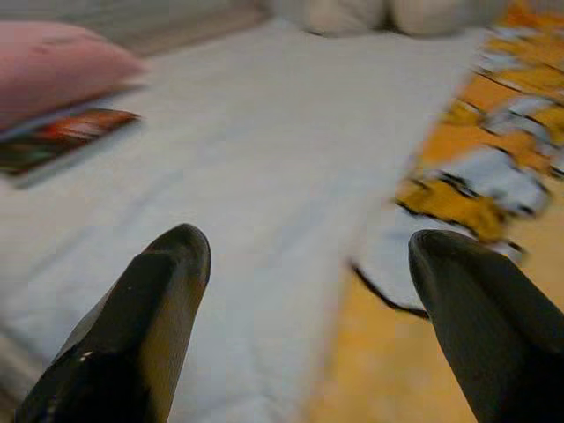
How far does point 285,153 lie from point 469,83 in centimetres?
36.9

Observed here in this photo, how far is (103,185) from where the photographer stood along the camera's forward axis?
16.70 inches

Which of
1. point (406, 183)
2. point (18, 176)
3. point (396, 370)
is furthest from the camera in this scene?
point (18, 176)

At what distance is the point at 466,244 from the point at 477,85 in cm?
60.5

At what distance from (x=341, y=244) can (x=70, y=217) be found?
11.29 inches

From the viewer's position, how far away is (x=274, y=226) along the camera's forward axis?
0.336 m

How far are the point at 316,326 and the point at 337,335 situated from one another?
16mm

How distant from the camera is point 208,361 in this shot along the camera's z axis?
241 mm

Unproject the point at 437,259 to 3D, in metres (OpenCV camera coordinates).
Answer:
(0.039, 0.013, 0.088)

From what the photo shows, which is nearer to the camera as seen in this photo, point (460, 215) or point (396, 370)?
point (396, 370)

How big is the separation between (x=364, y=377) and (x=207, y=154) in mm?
338

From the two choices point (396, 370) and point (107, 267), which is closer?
point (396, 370)

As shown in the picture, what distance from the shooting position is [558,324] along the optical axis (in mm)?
60

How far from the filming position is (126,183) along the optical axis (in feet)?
1.384

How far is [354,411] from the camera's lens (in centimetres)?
20.1

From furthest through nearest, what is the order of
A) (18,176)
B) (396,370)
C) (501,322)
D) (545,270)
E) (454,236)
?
(18,176)
(545,270)
(396,370)
(454,236)
(501,322)

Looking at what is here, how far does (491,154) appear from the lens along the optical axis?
0.364 m

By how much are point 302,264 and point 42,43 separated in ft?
1.904

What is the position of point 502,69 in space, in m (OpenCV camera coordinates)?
(0.410, -0.259, 0.657)

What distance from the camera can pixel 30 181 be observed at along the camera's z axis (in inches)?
17.45

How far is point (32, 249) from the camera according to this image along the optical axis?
0.353 m

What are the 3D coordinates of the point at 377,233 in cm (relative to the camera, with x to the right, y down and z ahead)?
(8.5, 2.2, 31.6)

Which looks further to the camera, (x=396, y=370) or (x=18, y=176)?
(x=18, y=176)
